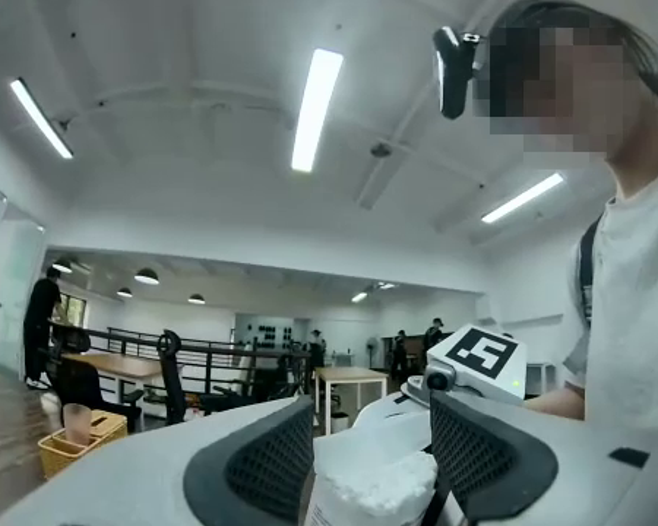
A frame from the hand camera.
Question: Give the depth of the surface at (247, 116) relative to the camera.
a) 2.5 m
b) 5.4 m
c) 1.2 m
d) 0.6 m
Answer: a) 2.5 m

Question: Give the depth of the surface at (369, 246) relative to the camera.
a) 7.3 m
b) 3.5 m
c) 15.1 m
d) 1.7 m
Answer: b) 3.5 m

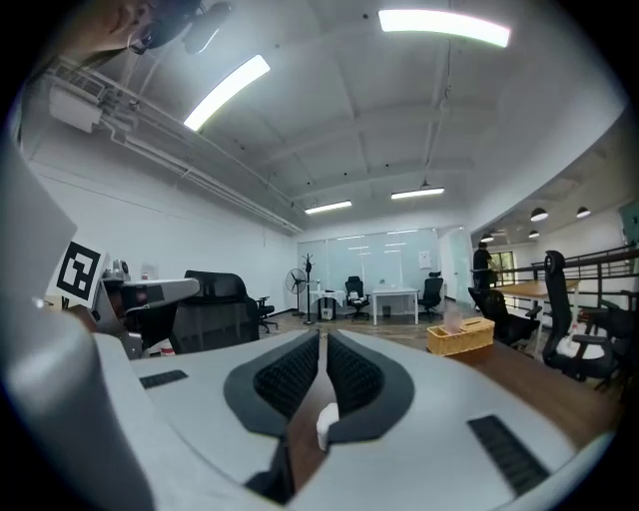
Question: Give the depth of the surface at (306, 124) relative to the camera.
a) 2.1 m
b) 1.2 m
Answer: a) 2.1 m

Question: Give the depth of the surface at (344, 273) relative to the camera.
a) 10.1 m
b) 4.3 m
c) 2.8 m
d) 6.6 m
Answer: b) 4.3 m

